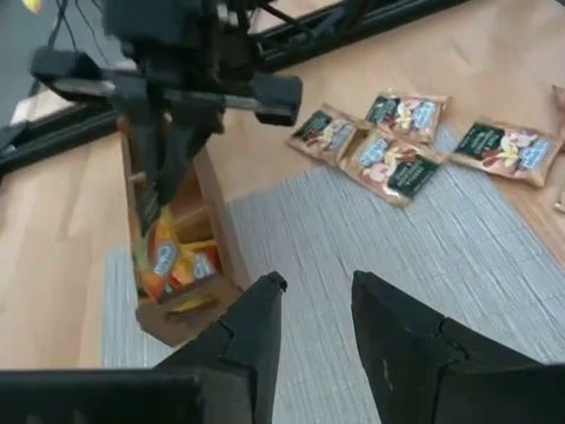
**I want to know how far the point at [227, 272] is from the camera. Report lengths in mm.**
Its depth is about 282 millimeters.

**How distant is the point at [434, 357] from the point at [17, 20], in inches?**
They're about 181.0 inches apart.

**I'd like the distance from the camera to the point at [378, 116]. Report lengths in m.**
It's roughly 0.390 meters from the lens.

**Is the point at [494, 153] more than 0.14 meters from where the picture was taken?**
Yes

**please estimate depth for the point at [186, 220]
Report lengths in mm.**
315 millimeters, roughly.

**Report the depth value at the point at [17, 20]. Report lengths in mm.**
3483 millimeters or so.

